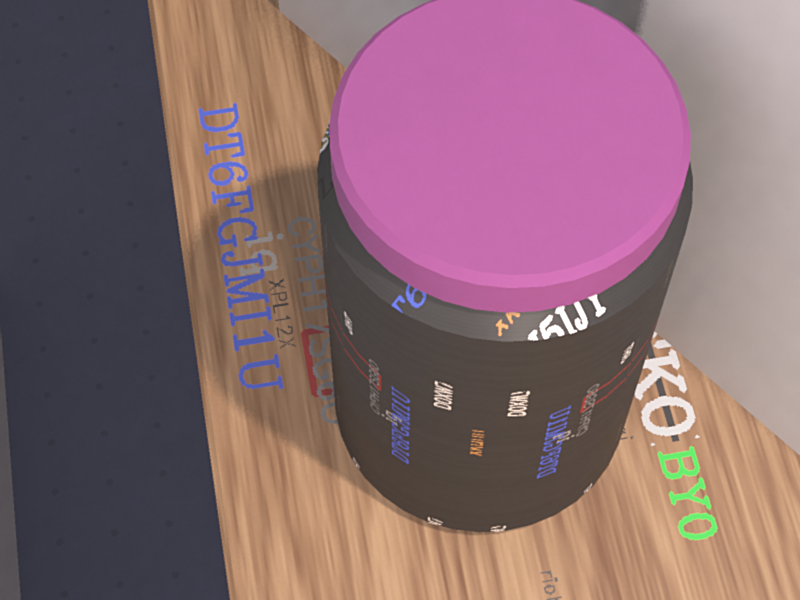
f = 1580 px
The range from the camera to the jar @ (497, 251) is 33.4 centimeters.
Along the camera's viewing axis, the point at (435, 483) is 42.7 centimeters out.
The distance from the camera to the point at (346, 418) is 44.2 centimeters.
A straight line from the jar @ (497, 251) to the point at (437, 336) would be 2.8 centimeters long.
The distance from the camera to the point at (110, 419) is 126.2 centimeters.
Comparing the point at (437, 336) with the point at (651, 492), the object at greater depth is the point at (651, 492).
